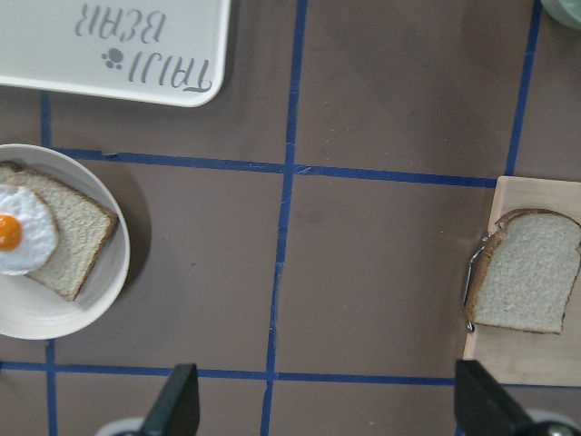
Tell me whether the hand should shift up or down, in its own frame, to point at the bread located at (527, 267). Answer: Down.
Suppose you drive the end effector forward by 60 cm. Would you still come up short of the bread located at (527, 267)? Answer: Nope.
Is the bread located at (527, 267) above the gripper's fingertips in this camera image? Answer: Yep.
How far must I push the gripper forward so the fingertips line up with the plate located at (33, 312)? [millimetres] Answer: Approximately 281 mm.
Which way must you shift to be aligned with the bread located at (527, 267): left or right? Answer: Right.
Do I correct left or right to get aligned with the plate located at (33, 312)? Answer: Left.
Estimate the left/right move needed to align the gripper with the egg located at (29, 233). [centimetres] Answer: Left: 26.9 cm.
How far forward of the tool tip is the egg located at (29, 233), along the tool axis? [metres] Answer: Approximately 0.252 m.
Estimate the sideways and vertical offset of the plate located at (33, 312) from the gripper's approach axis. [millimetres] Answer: Left: 289 mm; down: 75 mm.
